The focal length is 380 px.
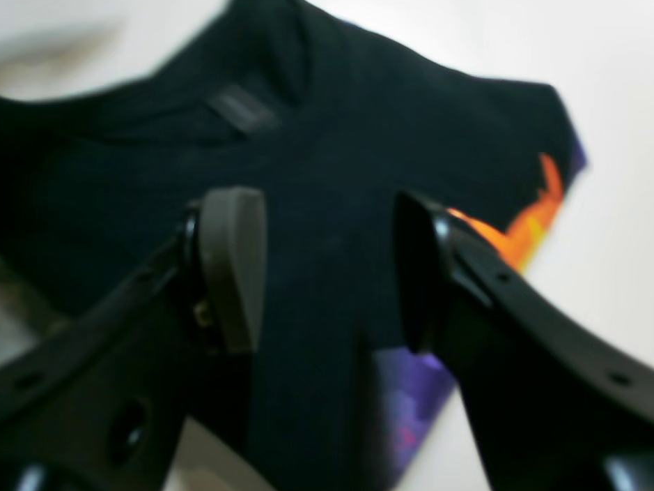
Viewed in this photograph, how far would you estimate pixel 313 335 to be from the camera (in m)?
0.183

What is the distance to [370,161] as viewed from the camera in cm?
21.6

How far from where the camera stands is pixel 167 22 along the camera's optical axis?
0.235 metres

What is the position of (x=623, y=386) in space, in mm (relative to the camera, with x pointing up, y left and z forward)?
(-19, -40, 51)

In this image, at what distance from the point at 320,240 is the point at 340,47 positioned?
0.120 meters

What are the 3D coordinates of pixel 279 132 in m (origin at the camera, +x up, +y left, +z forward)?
(0.062, 0.026, 0.212)

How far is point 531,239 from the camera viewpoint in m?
0.213

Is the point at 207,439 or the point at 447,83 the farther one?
the point at 447,83

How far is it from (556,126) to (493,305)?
0.212m

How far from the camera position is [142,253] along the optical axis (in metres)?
0.181

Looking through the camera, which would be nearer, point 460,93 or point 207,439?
point 207,439

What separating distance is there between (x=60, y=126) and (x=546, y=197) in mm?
267

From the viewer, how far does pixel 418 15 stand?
25.4 cm

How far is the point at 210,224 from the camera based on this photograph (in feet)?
0.276

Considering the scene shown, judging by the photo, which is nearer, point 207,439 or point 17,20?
point 207,439

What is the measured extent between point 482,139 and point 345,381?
15.8cm

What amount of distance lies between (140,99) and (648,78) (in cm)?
32.8

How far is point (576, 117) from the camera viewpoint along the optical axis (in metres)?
0.242

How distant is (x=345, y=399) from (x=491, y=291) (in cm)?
12.2

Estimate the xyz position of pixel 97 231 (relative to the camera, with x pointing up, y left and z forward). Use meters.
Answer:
(0.006, 0.109, 0.181)

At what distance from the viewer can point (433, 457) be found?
0.177 metres
